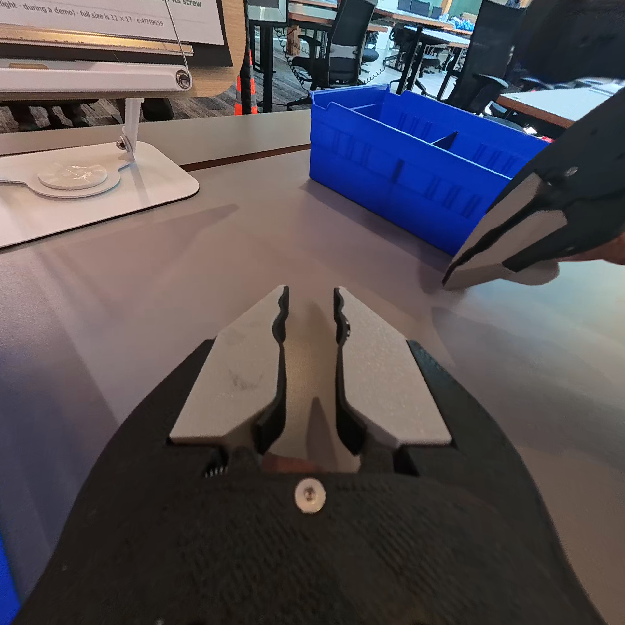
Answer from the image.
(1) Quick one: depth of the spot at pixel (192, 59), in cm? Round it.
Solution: 22 cm.
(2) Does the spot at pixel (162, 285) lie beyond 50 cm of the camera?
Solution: No.
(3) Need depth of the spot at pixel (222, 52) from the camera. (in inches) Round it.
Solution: 9 in.
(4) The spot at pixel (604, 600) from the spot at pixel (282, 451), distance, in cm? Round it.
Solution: 20 cm.
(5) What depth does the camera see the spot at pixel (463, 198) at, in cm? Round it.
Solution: 28 cm.
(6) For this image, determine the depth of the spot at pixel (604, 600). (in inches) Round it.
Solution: 6 in.
